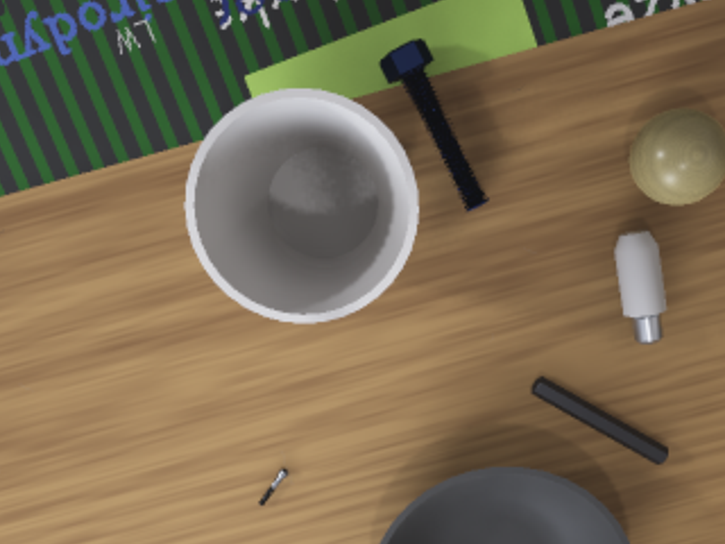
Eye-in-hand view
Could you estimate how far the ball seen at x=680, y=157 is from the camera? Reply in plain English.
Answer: 0.287 m, roughly.
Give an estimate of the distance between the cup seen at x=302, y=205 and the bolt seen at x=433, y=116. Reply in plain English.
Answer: Close to 0.069 m.
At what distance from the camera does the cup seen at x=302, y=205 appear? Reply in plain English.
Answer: Estimated at 0.330 m.
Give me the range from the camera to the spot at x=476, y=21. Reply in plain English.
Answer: The depth is 0.323 m.
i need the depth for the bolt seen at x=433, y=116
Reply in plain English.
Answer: I'd say 0.315 m.
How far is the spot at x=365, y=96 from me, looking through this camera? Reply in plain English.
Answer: That's 0.328 m.
